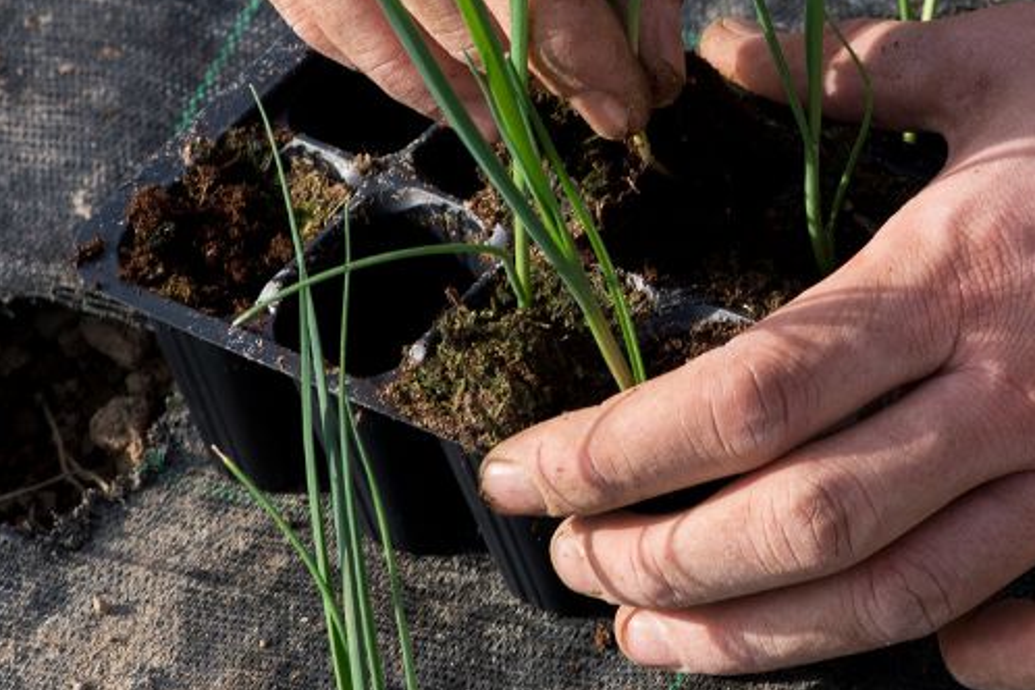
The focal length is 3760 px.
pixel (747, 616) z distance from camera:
68cm
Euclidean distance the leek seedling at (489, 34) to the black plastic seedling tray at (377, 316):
10cm
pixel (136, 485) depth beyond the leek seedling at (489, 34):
11cm
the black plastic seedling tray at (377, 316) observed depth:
73cm
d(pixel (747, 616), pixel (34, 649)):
15cm
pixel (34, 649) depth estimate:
74cm
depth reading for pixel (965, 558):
66cm
